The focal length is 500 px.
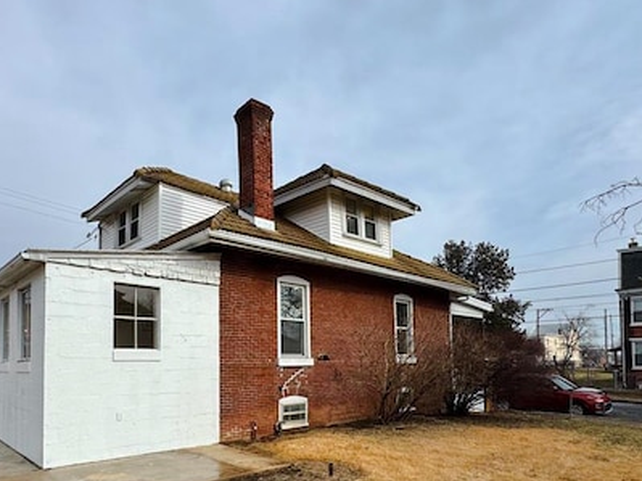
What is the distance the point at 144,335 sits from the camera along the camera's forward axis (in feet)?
27.0

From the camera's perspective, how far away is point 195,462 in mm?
7333

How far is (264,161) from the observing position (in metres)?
11.8

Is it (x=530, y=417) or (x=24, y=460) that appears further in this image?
(x=530, y=417)

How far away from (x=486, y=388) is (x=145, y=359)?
10579mm

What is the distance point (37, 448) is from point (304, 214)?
882 centimetres

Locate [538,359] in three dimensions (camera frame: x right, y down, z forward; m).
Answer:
(7.11, 4.01, 17.59)

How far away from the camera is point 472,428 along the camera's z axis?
1205 cm

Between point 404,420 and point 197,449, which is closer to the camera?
point 197,449

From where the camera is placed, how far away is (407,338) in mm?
14477

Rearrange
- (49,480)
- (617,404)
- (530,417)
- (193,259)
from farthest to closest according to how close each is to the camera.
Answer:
(617,404) → (530,417) → (193,259) → (49,480)

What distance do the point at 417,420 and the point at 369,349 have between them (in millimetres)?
2285

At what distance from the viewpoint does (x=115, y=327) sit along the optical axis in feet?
25.5

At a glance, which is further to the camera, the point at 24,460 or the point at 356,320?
the point at 356,320

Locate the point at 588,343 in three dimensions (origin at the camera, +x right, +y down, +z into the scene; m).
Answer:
(38.22, 15.23, 77.96)

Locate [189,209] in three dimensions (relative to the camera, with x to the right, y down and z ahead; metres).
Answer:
(-3.33, -0.76, 12.38)

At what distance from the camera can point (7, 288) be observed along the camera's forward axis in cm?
938

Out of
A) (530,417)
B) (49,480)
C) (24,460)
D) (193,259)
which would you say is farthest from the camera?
(530,417)

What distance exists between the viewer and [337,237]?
13294mm

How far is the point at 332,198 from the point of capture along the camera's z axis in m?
13.4

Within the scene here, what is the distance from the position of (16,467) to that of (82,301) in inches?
104

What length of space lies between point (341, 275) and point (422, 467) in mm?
5516

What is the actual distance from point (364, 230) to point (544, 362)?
9472 mm
